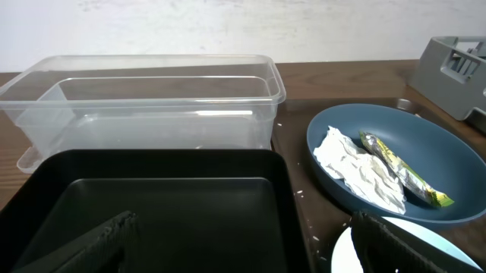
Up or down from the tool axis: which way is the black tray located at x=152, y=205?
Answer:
down
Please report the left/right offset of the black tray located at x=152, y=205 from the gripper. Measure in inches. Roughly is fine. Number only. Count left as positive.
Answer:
4
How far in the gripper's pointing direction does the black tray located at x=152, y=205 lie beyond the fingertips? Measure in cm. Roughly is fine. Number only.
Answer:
14
